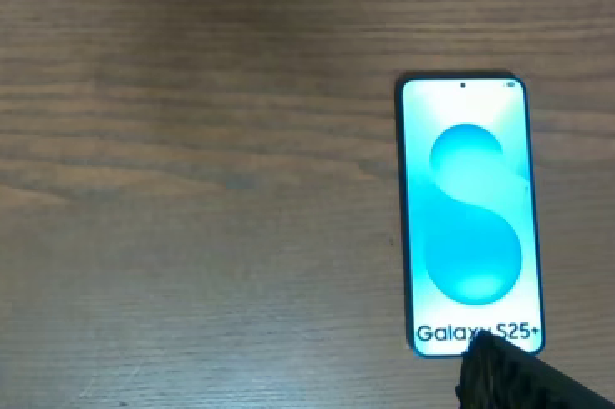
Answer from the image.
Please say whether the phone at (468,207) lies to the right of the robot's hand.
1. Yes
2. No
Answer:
1
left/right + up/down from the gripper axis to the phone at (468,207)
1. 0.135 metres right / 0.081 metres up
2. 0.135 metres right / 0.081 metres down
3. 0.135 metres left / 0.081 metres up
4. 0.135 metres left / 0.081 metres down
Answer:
2
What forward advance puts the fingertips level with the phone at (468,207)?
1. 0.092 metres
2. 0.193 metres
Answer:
2
